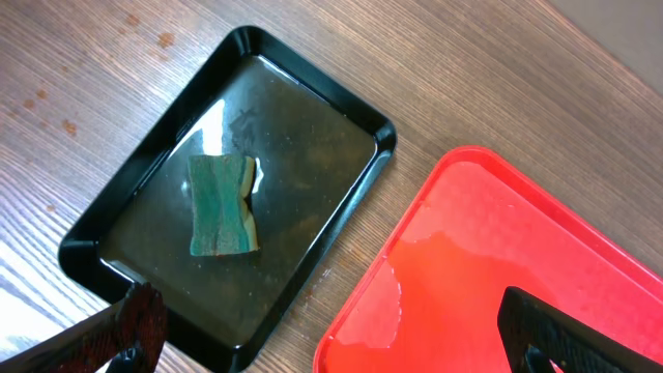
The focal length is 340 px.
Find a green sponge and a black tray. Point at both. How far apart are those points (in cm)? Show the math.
Green sponge: pixel (220, 172), depth ≈ 30.3 cm
Black tray: pixel (318, 138), depth ≈ 34.5 cm
Offset across the image ≈ 9.4 cm
Depth offset = 34.5 - 30.3 = 4.2 cm
Distance = √(offset across the image² + depth offset²) = √(9.4² + 4.2²) = 10.3 cm
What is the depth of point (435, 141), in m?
0.36
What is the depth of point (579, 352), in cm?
6.5
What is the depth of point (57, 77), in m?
0.32
